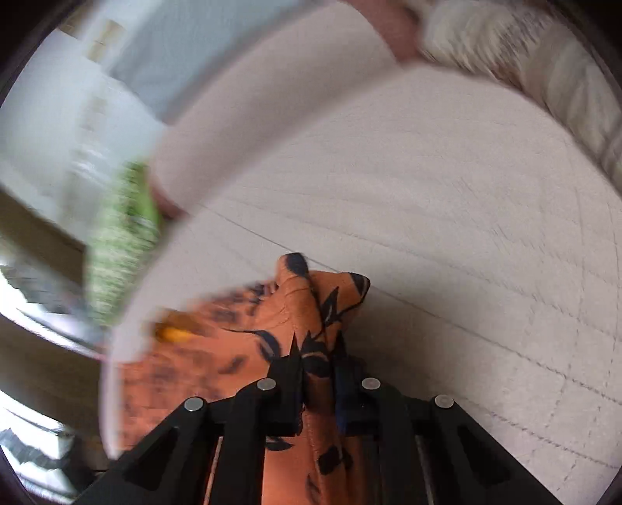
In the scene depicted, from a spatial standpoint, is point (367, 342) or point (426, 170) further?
point (426, 170)

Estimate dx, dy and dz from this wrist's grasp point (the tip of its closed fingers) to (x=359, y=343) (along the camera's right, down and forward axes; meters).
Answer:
(0.026, 0.007, 0.011)

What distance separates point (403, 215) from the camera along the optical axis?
16.0cm

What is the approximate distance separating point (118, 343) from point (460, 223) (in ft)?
2.795

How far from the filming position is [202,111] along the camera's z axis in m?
0.382

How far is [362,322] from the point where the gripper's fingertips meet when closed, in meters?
0.033

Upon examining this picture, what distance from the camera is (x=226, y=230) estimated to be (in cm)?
32.9

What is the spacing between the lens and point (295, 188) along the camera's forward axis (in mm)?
262

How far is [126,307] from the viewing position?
0.606 m

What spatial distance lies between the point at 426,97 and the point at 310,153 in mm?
168

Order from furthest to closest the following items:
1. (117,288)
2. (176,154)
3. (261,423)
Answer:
(117,288) > (176,154) > (261,423)

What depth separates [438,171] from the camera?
0.156m

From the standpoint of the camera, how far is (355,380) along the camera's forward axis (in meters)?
0.080

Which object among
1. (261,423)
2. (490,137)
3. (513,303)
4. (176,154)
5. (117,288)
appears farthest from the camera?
(117,288)

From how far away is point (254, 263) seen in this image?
9.62 inches

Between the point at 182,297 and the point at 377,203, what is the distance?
313 mm

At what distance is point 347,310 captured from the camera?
0.109 meters

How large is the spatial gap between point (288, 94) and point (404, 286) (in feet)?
1.340

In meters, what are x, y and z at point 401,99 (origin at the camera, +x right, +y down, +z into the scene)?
(0.109, -0.219, 0.228)

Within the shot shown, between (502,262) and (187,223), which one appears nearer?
(502,262)

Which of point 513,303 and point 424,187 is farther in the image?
point 424,187

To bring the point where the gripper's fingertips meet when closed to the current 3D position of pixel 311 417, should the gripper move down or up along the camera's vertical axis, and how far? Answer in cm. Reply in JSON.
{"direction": "down", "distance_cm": 2.1}

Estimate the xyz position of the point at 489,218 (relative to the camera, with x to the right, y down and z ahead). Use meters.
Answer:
(0.111, -0.034, 0.119)

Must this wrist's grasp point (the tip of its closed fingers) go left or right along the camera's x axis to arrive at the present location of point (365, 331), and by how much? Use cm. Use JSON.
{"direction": "right", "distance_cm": 3.0}

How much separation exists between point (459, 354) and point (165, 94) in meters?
0.755

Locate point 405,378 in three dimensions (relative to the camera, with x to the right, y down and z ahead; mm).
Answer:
(49, 57, 114)

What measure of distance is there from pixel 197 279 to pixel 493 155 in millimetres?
379
